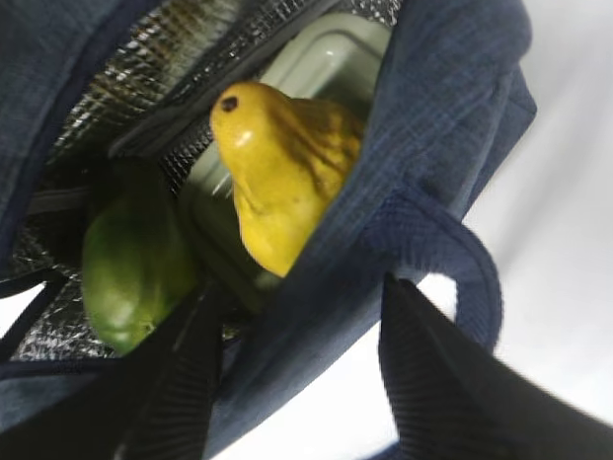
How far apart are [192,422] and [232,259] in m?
0.145

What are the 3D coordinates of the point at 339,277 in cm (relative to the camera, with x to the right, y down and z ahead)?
(0.8, 1.2, 12.5)

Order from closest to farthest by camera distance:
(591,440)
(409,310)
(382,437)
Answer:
(591,440), (409,310), (382,437)

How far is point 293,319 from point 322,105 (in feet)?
0.255

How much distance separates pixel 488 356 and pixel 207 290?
60 mm

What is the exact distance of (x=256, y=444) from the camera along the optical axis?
1.022 ft

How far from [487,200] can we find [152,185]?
7.05 inches

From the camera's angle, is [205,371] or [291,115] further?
[291,115]

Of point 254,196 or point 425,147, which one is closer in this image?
point 425,147

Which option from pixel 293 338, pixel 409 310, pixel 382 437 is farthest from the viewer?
pixel 382 437

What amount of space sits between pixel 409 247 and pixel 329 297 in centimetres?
2.5

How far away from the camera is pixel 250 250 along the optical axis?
0.573 ft

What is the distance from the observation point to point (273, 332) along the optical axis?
125 mm

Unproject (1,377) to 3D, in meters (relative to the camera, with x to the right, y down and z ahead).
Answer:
(-0.096, 0.046, 0.155)

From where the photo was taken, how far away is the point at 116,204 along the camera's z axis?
0.705 ft

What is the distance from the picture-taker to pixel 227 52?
247 millimetres

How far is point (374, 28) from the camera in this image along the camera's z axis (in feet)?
0.688

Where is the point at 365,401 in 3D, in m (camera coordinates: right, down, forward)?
(0.035, 0.101, 0.291)

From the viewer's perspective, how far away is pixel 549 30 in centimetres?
26.2

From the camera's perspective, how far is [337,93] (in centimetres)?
21.3

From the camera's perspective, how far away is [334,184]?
154 millimetres

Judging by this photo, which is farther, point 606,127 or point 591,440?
point 606,127

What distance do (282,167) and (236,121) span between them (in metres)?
0.020
